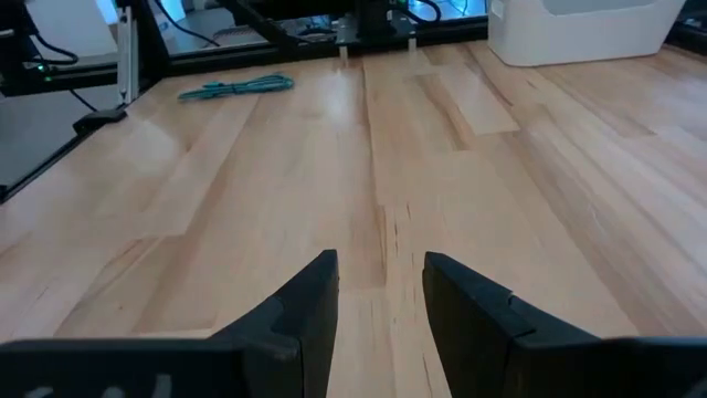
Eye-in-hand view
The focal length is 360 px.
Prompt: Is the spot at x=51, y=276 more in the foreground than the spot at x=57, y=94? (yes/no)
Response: yes

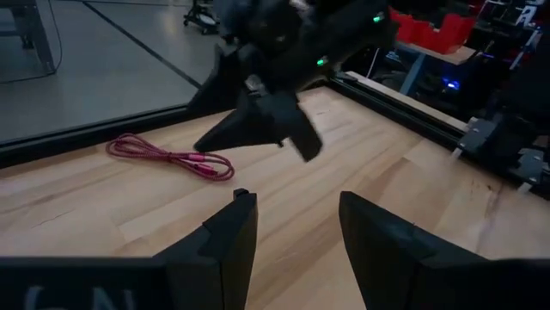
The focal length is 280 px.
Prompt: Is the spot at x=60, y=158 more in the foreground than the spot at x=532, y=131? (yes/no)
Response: yes

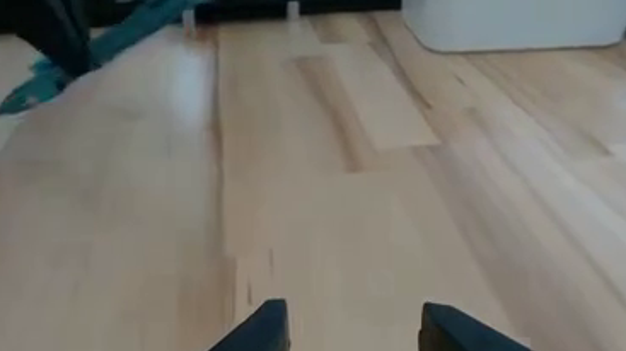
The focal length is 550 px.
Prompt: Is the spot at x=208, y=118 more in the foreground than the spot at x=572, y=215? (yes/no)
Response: no

